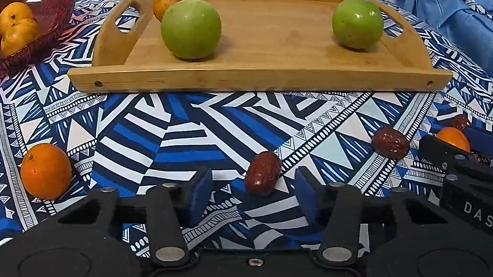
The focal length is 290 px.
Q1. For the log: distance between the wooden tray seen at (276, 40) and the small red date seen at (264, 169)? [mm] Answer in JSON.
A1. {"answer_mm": 181}

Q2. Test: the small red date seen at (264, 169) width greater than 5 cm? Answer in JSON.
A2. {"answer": false}

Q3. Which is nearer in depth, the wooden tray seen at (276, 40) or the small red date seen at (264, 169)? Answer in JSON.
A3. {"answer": "small red date"}

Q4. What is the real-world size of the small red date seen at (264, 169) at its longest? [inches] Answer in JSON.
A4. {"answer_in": 1.2}

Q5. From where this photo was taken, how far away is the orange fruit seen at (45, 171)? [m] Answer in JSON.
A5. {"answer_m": 0.145}

